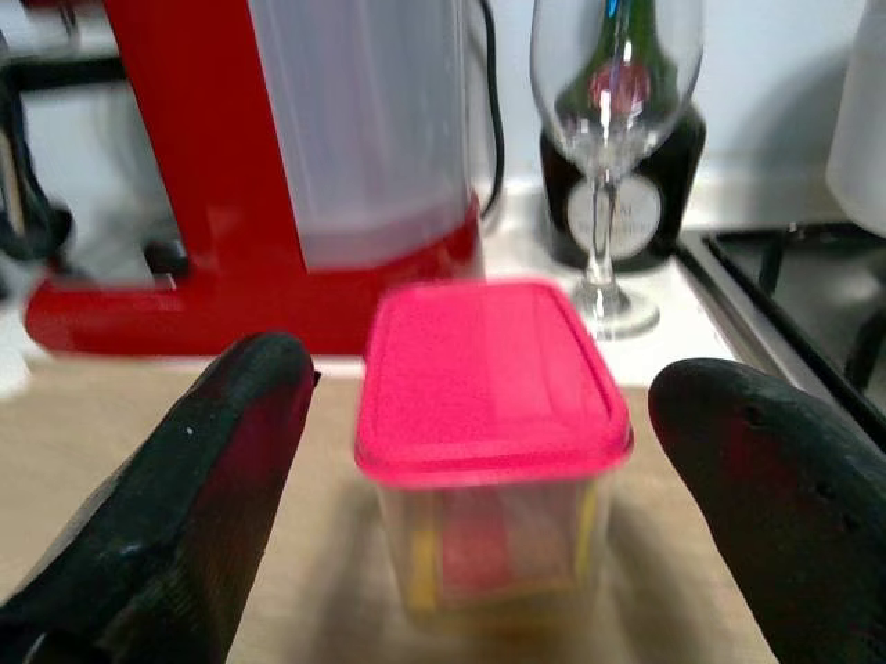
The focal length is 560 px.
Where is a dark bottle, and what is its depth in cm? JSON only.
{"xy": [654, 194], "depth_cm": 31.7}
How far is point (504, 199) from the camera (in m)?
0.434
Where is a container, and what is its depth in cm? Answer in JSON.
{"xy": [493, 429], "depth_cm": 12.1}
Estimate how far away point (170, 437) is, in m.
0.064
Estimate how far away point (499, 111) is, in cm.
39.4
